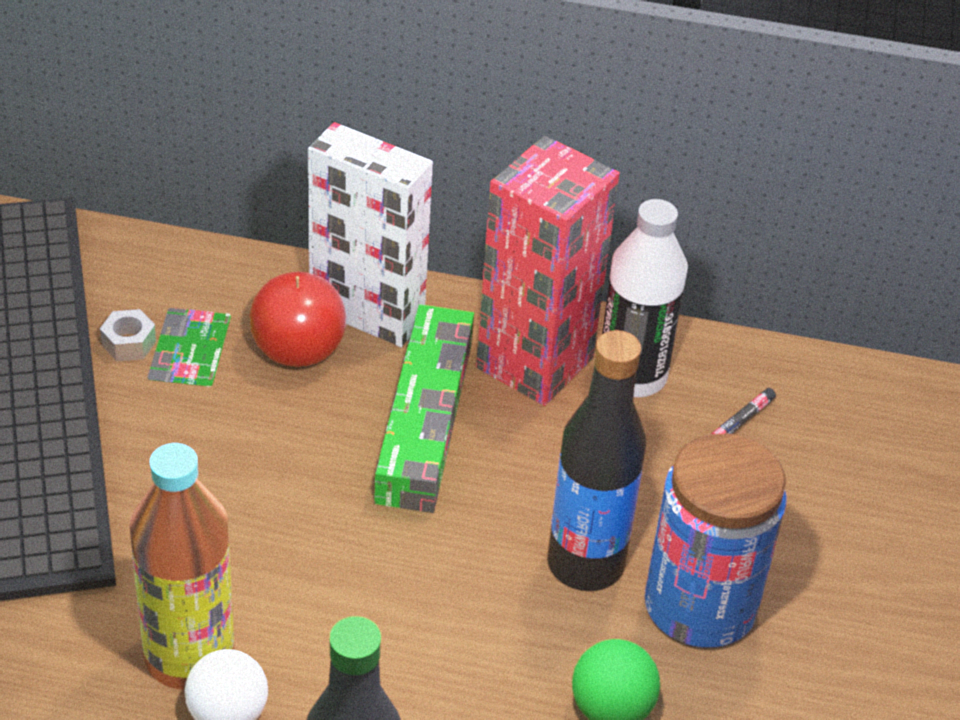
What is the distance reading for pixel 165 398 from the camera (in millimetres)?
1582

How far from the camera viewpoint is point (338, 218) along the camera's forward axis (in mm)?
1576

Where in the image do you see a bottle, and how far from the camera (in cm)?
(180, 568), 128.8 cm

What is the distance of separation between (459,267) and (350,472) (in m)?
0.59

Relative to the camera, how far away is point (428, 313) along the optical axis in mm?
1616

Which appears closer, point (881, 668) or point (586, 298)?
point (881, 668)

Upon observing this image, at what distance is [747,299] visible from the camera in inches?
80.43

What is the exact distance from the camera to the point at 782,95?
6.087 ft

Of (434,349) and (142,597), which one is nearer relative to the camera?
(142,597)

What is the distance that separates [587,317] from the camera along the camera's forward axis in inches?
62.45

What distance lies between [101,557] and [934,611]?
0.63 meters

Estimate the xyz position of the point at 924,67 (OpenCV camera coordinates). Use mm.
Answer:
(411, -270, 1803)

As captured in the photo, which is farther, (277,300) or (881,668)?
(277,300)

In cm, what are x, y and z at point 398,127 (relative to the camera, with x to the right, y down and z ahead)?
(-8.2, -23.5, 197.4)

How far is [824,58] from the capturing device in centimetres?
181.7

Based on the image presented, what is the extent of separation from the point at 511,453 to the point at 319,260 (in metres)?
0.23

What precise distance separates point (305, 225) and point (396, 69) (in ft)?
0.80

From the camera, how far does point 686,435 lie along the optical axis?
1587 mm
